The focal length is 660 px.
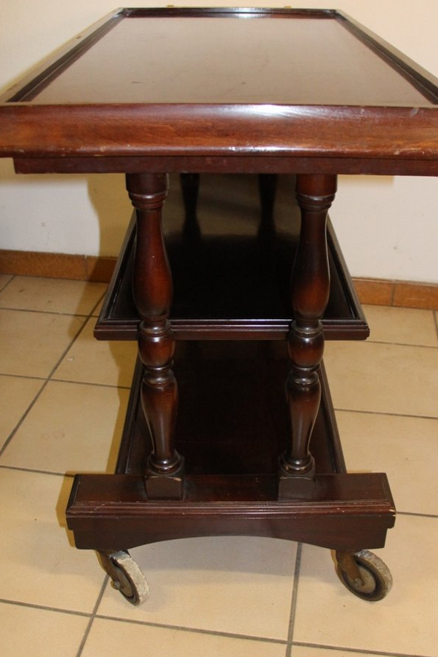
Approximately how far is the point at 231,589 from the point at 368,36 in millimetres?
896

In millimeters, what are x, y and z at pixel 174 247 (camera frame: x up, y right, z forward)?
(131, -72, 1067)

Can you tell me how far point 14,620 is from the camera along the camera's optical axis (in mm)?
992

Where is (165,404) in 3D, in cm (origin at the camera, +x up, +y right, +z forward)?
(-10, -7, 85)

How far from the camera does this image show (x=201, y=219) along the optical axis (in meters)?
1.16

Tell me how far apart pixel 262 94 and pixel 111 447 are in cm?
82

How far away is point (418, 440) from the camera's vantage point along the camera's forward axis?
1307mm

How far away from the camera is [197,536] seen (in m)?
0.96

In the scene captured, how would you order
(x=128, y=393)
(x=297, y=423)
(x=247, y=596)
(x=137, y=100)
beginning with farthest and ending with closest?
1. (x=128, y=393)
2. (x=247, y=596)
3. (x=297, y=423)
4. (x=137, y=100)

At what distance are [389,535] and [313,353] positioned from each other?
48 centimetres

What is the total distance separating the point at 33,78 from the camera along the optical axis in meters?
0.75

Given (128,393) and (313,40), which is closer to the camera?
(313,40)

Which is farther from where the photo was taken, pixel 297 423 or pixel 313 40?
pixel 313 40

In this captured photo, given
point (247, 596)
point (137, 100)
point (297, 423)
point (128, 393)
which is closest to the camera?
point (137, 100)

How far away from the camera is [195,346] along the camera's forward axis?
126 cm

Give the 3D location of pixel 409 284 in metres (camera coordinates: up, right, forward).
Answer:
(0.12, 0.50, 1.71)

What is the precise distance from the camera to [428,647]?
946mm

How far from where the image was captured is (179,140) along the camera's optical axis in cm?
64

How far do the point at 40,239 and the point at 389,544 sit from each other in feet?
3.98

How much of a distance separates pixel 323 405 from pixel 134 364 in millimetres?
572

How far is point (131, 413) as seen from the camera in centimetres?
109

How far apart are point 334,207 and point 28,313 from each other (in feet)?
2.70

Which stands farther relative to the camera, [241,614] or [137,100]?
[241,614]
